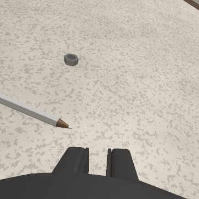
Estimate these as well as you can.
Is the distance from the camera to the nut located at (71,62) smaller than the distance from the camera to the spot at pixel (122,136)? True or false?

false

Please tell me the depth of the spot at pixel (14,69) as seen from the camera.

approximately 18.7 centimeters

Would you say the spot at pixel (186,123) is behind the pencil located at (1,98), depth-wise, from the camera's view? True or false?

true

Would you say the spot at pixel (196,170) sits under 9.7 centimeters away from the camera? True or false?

false

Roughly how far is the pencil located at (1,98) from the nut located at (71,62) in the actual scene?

approximately 7.9 centimeters

